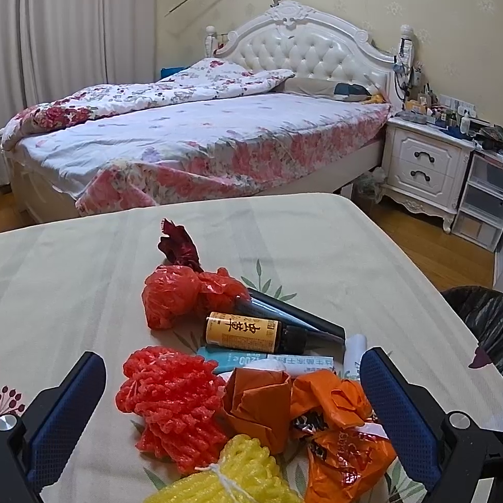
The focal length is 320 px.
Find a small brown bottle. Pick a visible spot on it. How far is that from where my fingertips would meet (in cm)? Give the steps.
Where the fingertips would meet: pixel (231, 350), depth ≈ 13.1 cm
Small brown bottle: pixel (231, 331), depth ≈ 21.2 cm
Forward = object depth − fingertip depth = 21.2 − 13.1 = 8.1 cm
Right of the fingertips ≈ 0.0 cm
Down from the fingertips ≈ 0.9 cm
Straight-line distance = √(forward² + right² + down²) = √(8.1² + 0.0² + 0.9²) = 8.1 cm
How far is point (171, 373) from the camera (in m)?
0.148
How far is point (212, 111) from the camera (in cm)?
113.6
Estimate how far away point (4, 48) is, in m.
1.576
